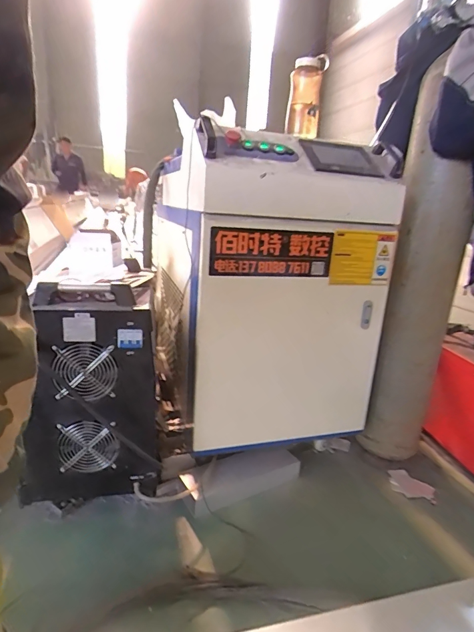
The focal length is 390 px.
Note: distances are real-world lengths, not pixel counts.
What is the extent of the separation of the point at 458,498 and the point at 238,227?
1017 millimetres

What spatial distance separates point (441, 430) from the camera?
132.8 centimetres

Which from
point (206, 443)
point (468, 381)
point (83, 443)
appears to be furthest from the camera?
point (468, 381)

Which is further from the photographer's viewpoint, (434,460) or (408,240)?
(434,460)

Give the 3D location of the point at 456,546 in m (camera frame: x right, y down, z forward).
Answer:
(0.558, 0.585, 0.987)

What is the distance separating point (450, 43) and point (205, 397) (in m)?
1.202

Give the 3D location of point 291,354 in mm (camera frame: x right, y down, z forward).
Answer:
(157, 111, 1120)

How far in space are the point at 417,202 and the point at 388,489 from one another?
0.838 m

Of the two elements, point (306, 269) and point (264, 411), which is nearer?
point (306, 269)

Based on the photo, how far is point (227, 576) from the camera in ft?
2.737

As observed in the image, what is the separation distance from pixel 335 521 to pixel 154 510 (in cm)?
49.3

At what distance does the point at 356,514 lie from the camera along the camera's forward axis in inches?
42.50

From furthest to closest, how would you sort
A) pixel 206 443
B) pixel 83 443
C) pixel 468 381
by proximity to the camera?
pixel 468 381
pixel 206 443
pixel 83 443

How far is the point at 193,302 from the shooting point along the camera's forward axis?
3.285ft

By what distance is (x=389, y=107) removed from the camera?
1201mm

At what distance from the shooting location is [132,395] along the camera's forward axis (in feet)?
2.932

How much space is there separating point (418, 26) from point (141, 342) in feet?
3.645

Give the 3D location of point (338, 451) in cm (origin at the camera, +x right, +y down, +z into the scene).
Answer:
(33.9, 45.5, 130.0)

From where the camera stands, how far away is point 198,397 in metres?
1.041

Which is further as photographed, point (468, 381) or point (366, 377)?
point (468, 381)

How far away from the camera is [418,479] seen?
1.214m

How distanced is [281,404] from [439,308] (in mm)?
551

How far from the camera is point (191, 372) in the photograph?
105.7cm
